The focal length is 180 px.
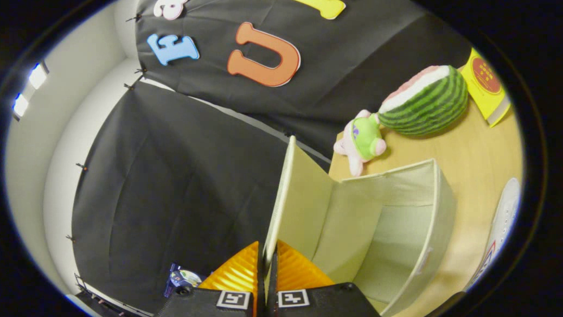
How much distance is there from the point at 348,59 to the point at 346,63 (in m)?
0.023

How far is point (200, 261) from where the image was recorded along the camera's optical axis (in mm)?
699

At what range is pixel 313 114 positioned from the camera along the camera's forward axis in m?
0.772

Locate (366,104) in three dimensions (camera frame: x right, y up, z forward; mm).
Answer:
(343, 252, 611)

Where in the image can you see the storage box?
(417, 217)

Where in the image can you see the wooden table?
[477,153]

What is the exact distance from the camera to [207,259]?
71.9cm

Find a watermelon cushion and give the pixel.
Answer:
[424, 103]

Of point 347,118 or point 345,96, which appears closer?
point 345,96

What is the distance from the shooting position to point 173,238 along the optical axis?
683 millimetres

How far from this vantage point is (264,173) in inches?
36.53

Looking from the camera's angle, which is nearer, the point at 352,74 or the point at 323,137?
the point at 352,74

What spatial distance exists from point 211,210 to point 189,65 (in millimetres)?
873

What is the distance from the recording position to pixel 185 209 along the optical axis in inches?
29.74

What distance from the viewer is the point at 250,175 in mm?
904

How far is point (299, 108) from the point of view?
0.766 metres

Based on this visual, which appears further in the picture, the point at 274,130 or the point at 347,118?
the point at 274,130

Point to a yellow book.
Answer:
(485, 84)

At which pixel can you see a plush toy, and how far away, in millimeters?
(363, 139), 454 millimeters

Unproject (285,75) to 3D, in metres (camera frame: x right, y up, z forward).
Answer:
(0.023, 0.378, 0.618)

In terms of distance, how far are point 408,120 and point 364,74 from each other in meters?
0.296

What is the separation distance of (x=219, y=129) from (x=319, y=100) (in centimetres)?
55.0
